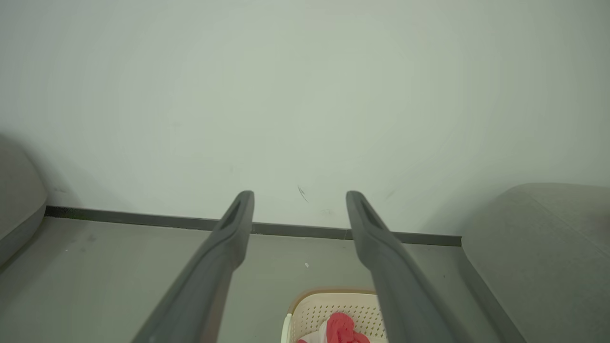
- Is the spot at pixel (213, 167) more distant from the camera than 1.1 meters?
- no
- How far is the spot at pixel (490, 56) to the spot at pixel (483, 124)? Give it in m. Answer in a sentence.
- The segment joining the spot at pixel (490, 56) and the spot at pixel (483, 124) has a length of 0.164 meters.
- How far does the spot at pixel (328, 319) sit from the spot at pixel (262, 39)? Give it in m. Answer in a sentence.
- Taking depth into account, the spot at pixel (262, 39) and the spot at pixel (328, 319) are 0.603 meters apart.
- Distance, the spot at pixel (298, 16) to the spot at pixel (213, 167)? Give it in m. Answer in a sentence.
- As the crow flies, the spot at pixel (298, 16) to the spot at pixel (213, 167) is 0.434 meters.
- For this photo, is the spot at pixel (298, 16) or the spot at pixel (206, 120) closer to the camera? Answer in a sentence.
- Of the spot at pixel (206, 120) and the spot at pixel (298, 16), the one nearer the lens is the spot at pixel (298, 16).
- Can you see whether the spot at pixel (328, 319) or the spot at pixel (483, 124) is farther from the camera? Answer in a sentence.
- Comparing the spot at pixel (328, 319) with the spot at pixel (483, 124), the object at greater depth is the spot at pixel (483, 124).
